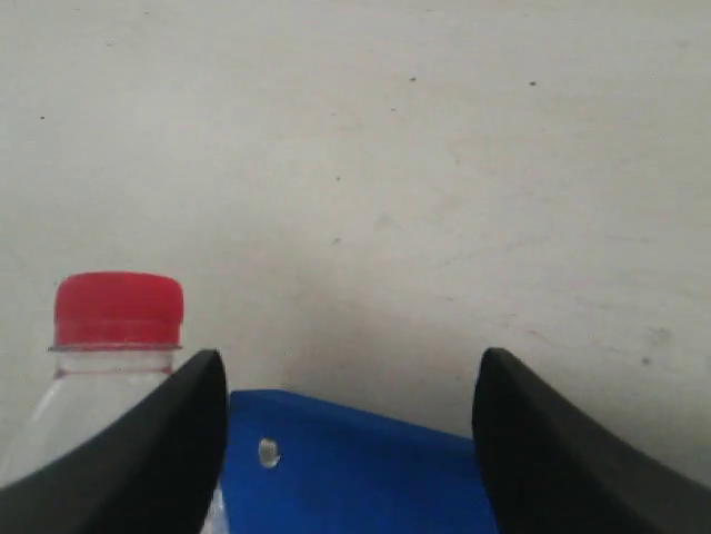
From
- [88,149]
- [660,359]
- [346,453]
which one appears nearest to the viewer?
[660,359]

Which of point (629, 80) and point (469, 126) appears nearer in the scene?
point (629, 80)

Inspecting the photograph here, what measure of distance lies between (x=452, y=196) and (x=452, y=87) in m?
0.035

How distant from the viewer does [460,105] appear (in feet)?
0.544

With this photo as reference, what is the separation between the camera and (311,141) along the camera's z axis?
0.643ft

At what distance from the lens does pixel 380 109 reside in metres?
0.183

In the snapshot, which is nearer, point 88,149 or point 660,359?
point 660,359

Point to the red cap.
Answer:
(118, 310)

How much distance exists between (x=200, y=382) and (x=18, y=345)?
0.215 metres

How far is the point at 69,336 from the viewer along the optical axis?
0.396 ft

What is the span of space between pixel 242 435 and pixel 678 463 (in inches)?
4.42

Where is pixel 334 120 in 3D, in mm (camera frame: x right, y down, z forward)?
(-7, -43, 192)

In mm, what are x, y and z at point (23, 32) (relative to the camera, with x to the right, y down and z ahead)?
(-213, -136, 356)

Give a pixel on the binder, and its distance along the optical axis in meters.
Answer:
[356, 468], 0.145 meters

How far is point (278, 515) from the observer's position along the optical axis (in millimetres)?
154

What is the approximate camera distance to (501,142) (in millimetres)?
156

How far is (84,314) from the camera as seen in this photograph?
4.76 inches

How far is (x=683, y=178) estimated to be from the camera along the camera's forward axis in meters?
0.129
